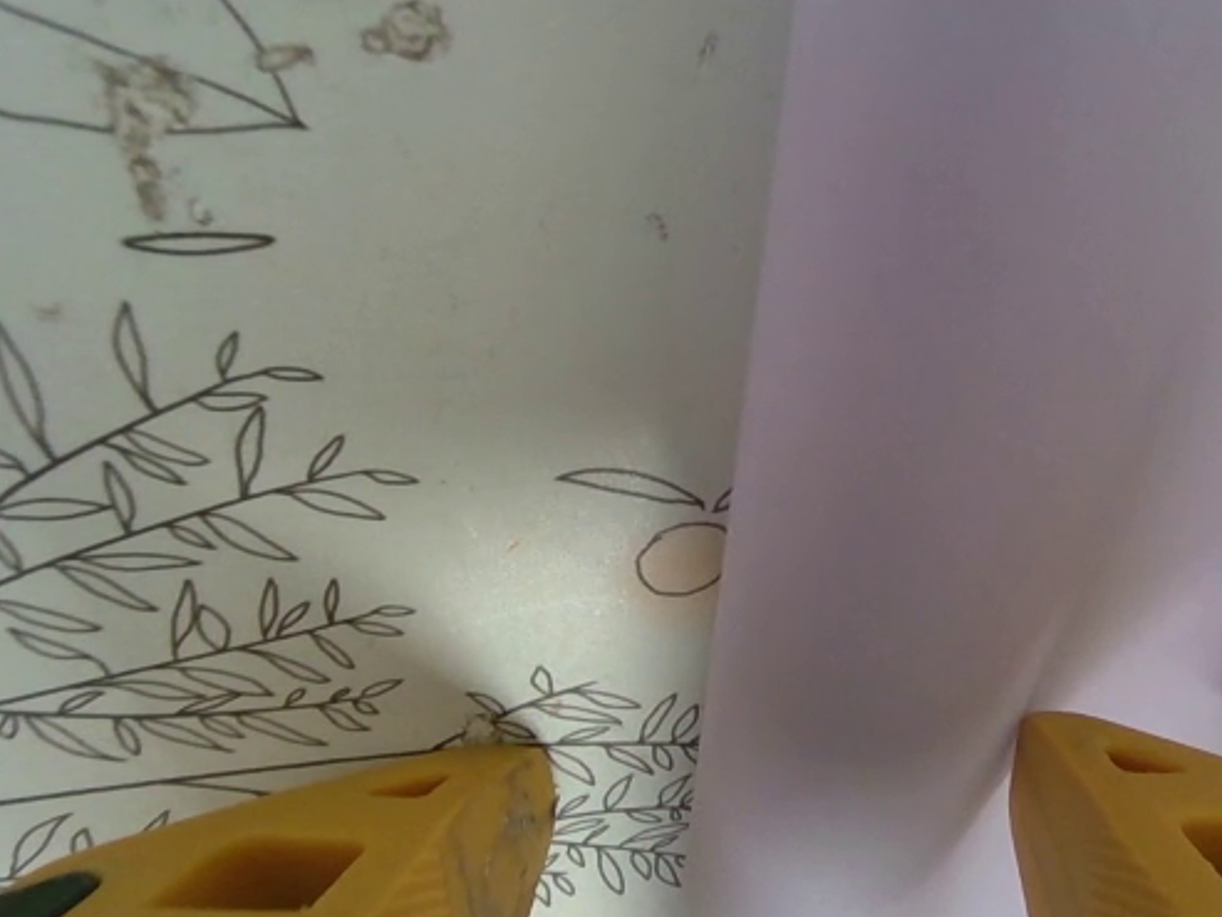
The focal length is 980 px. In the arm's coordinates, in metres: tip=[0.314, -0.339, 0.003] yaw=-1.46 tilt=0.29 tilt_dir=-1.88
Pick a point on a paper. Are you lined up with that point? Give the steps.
Paper: pixel (1106, 254)
Spot straight below the gripper: (760, 744)
Error right in the image: about 0.029 m
Error up in the image: about 0.047 m
Image right, in the arm's axes = (cos(yaw), sin(yaw)) = (cos(-1.46), sin(-1.46)) = (0.111, -0.994)
Image up, in the arm's axes = (-sin(yaw), cos(yaw)) = (0.994, 0.111)
Move = error right * image right + error up * image up = 0.029 * (0.111, -0.994) + 0.047 * (0.994, 0.111) = (0.050, -0.024) m
Target = tip + move = (0.314, -0.339) + (0.050, -0.024) = (0.364, -0.363) m
Distance to move = sqrt(0.050^2 + (-0.024)^2) = 0.055 m
Lined up (within 0.02 m)? 0.055 >= 0.02, so no
